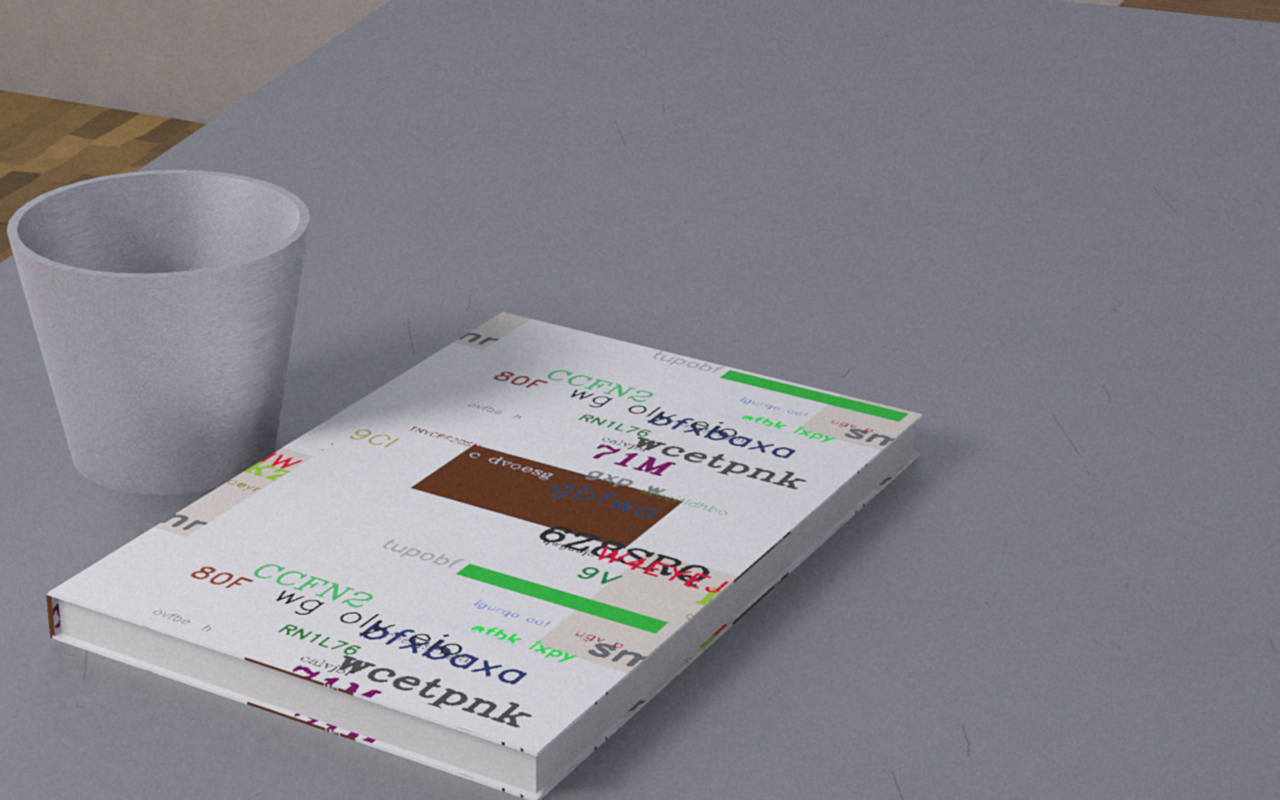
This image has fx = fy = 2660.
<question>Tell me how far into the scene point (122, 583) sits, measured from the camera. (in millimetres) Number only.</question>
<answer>739</answer>
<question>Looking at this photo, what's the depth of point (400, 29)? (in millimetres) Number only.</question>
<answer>1267</answer>
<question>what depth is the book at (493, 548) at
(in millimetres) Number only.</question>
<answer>761</answer>
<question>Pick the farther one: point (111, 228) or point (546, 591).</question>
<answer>point (111, 228)</answer>
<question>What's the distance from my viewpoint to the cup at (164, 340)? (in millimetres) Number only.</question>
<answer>789</answer>
